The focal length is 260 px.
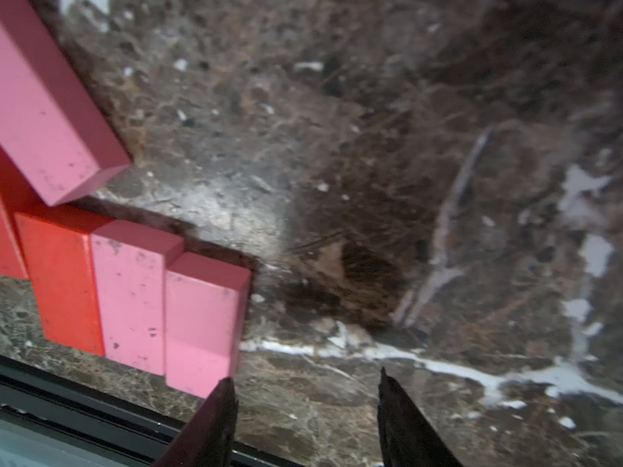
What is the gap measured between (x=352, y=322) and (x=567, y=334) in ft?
0.26

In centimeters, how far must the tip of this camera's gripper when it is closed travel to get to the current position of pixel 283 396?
4.7

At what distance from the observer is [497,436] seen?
0.12m

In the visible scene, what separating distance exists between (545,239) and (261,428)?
0.510ft

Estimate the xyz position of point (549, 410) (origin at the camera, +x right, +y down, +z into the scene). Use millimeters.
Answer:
(103, 72, 115)

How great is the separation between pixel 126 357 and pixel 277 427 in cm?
8.4

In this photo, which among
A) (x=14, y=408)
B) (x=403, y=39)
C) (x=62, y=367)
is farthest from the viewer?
(x=14, y=408)

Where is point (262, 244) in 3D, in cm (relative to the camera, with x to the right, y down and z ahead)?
(-1.9, 0.4, 10.3)

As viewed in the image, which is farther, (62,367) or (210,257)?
(62,367)

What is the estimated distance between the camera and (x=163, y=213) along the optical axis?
10.4 centimetres

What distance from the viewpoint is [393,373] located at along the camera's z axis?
0.387 ft

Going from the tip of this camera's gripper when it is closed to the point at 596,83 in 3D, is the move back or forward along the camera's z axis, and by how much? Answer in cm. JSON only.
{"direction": "back", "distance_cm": 2.1}

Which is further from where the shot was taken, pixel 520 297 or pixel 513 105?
pixel 520 297

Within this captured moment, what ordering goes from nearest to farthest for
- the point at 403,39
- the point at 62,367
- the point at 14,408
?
the point at 403,39
the point at 62,367
the point at 14,408

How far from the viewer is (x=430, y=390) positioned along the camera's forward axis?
11.9 cm

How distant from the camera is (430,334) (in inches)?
4.25

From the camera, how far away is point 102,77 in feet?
0.29

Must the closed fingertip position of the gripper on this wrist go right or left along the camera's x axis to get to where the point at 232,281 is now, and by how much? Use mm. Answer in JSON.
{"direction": "left", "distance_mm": 28}

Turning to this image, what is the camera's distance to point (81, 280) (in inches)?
4.01

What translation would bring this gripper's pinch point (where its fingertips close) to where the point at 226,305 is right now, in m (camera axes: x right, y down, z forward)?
(-0.031, -0.027, 0.004)

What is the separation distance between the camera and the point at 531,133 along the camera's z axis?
3.12 inches

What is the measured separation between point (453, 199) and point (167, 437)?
0.667 feet

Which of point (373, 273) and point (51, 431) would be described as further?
point (51, 431)

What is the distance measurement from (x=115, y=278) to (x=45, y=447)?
18.4cm

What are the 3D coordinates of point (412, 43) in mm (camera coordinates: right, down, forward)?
(28, -49, 75)

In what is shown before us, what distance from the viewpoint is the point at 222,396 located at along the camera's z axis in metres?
0.08

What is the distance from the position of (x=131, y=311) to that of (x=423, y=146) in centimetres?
12.4
